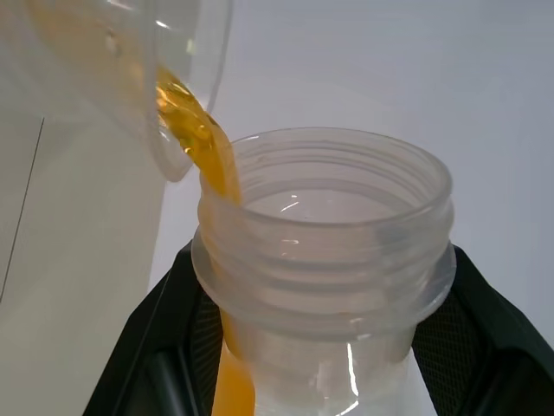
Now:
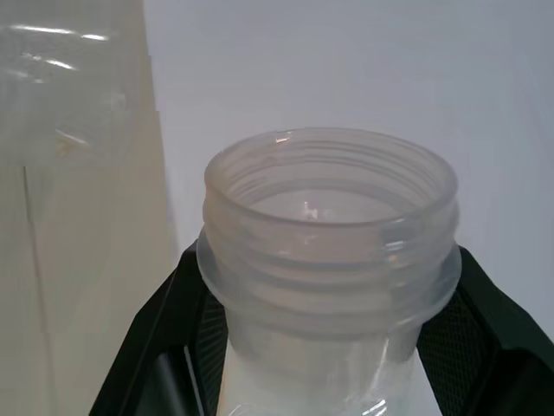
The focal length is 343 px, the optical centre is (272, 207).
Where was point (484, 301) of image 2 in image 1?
on the gripper
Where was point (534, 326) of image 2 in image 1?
on the gripper
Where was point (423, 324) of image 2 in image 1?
on the gripper
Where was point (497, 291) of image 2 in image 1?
on the gripper
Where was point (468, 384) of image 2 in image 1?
on the gripper
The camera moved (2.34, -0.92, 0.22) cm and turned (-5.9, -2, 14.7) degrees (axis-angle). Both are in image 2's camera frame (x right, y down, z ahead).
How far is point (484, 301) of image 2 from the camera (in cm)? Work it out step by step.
In image 1: it moves with the camera, so can't triangulate
Depth by eye ≈ 6.5 cm
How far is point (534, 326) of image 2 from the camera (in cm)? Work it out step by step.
In image 1: it moves with the camera, so can't triangulate
Depth by eye ≈ 6.1 cm
